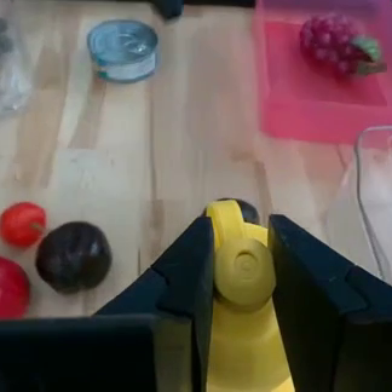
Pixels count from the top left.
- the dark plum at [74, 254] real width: 2.1in
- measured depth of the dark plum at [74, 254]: 11.6in
